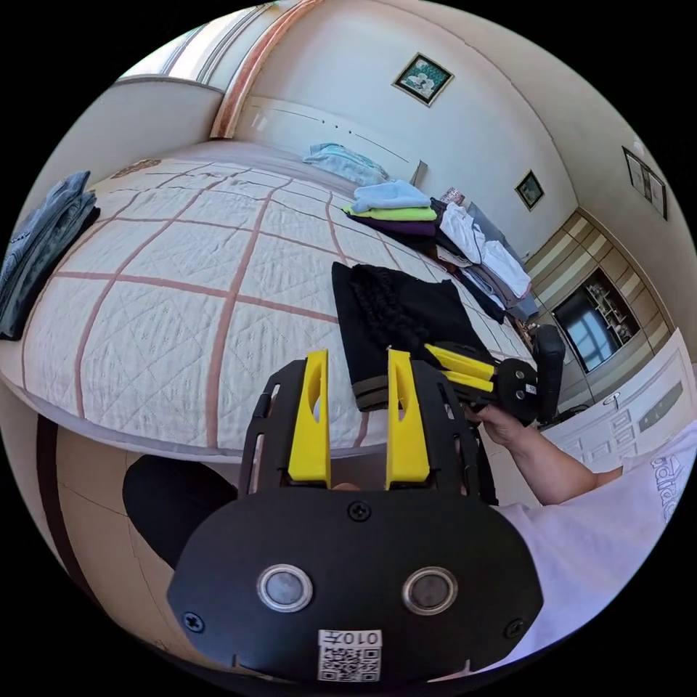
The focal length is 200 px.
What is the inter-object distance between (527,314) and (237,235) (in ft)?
14.340

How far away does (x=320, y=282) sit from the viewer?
1.287 feet

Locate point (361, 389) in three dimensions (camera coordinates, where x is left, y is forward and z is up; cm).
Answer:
(-1.7, 28.1, -4.6)

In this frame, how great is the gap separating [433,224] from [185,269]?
0.957 metres

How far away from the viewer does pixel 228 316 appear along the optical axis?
0.257 metres

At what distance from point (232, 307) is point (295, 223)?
1.283 ft

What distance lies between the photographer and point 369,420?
0.964ft

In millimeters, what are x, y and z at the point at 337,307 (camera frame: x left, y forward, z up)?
(23, 352, 87)

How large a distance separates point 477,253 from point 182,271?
1.179 metres

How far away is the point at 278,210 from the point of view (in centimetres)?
51.5

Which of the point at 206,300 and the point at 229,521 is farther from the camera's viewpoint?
the point at 206,300

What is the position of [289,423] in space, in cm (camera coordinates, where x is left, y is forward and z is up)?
(2.5, 7.8, -2.7)

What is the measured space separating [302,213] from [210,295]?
1.653ft

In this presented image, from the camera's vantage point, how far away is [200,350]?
0.717ft

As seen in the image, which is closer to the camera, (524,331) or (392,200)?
(392,200)

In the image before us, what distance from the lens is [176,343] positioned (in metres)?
0.205

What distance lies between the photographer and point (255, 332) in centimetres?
26.8

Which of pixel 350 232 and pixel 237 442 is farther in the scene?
pixel 350 232

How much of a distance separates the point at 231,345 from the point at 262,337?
44 millimetres

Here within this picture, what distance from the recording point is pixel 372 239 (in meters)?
0.694

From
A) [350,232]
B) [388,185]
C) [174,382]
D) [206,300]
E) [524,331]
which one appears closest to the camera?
[174,382]

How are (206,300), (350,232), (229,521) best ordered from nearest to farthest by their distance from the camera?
(229,521) → (206,300) → (350,232)

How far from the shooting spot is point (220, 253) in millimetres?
311
